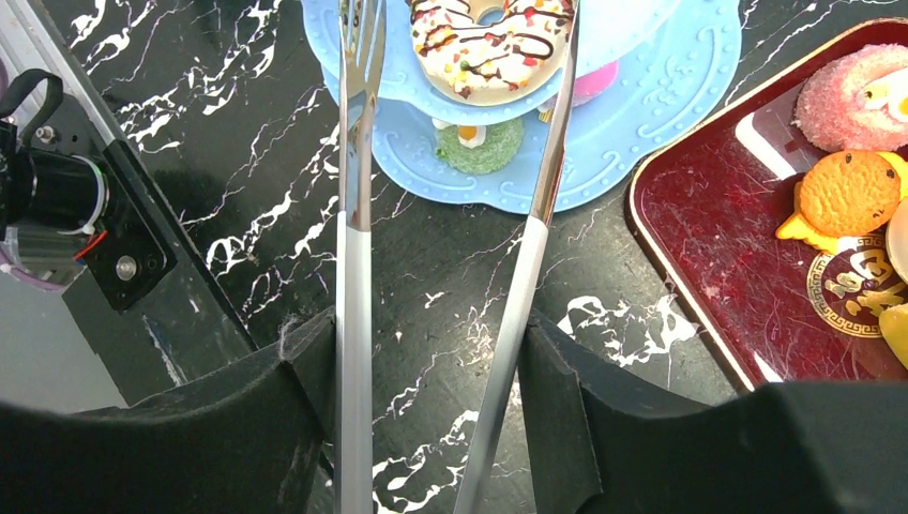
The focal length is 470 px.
<question>Hauling the donut over to the biscuit, which side of the donut is the leading side, left or right?</question>
<answer>Right</answer>
<question>If a cloth is pulled across the picture starting from the right edge, which gets covered first: the donut or the cake?</question>
<answer>The cake</answer>
<question>Dragging the cake to the left in the image: toward the centre or away from the centre?</question>
<answer>Toward the centre</answer>
<question>Would tapping the three-tier stand near (663, 107) from the right move it closer to the middle of the image?</question>
<answer>Yes</answer>
